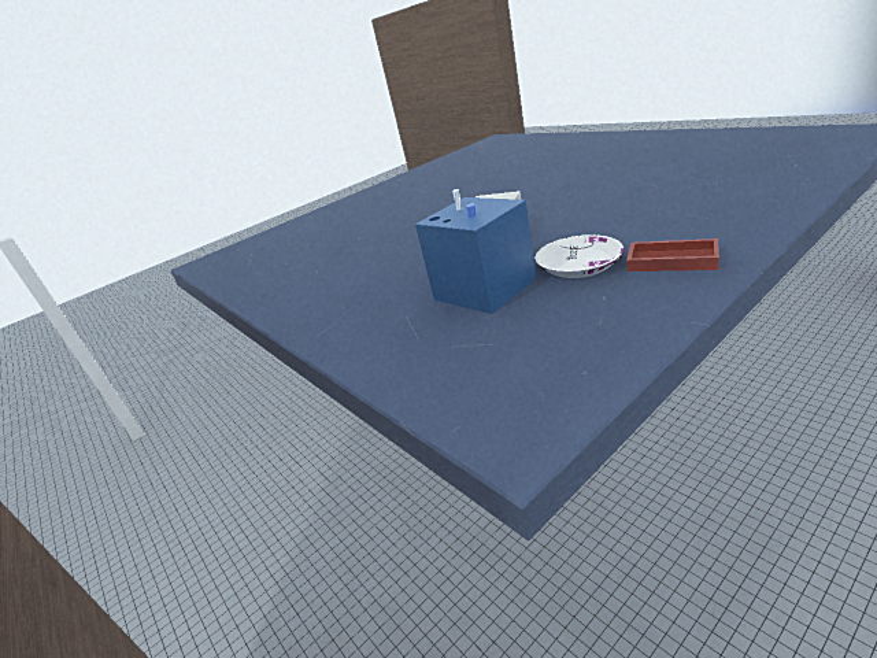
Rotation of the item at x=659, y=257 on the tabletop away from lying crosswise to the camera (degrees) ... 23
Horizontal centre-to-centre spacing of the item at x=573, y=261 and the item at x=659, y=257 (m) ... 0.081
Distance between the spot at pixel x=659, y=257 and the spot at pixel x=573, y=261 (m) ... 0.077
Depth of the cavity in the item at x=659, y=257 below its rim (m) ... 0.008
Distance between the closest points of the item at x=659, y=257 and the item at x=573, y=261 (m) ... 0.005
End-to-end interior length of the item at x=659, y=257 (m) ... 0.065
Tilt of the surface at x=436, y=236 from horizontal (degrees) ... 90
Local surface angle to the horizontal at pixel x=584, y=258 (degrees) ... 0
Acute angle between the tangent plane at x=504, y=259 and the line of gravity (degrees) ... 0
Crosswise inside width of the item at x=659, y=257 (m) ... 0.032
